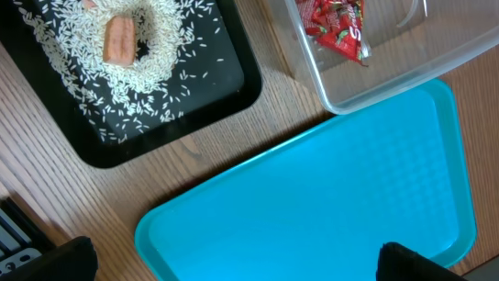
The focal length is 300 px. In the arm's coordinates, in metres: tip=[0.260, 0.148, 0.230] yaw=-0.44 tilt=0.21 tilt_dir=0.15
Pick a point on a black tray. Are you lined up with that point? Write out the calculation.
Black tray: pixel (216, 100)
Spot straight below the gripper: (199, 105)
Error right in the picture ≈ 0.019 m
Error up in the picture ≈ 0.004 m
Picture right, in the arm's axes = (cos(yaw), sin(yaw)) = (cos(-0.44), sin(-0.44)) = (0.905, -0.426)
Picture up, in the arm's axes = (-sin(yaw), cos(yaw)) = (0.426, 0.905)
Move = error right × picture right + error up × picture up = 0.019 × (0.905, -0.426) + 0.004 × (0.426, 0.905) = (0.019, -0.004) m
New position = tip + move = (0.260, 0.148) + (0.019, -0.004) = (0.279, 0.144) m
Distance to move = √(0.019² + (-0.004)²) = 0.019 m
Lined up (within 0.02 m)? 0.019 < 0.02, so yes
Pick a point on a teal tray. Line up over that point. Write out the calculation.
Teal tray: pixel (261, 243)
Spot straight below the gripper: (199, 105)
Error right in the picture ≈ 0.076 m
Error up in the picture ≈ -0.185 m
Picture right, in the arm's axes = (cos(yaw), sin(yaw)) = (cos(-0.44), sin(-0.44)) = (0.905, -0.426)
Picture up, in the arm's axes = (-sin(yaw), cos(yaw)) = (0.426, 0.905)
Move = error right × picture right + error up × picture up = 0.076 × (0.905, -0.426) + (-0.185) × (0.426, 0.905) = (-0.010, -0.200) m
New position = tip + move = (0.260, 0.148) + (-0.010, -0.200) = (0.250, -0.052) m
Distance to move = √((-0.010)² + (-0.200)²) = 0.200 m
Lined up before moving (within 0.02 m)? 0.200 ≥ 0.02, so no
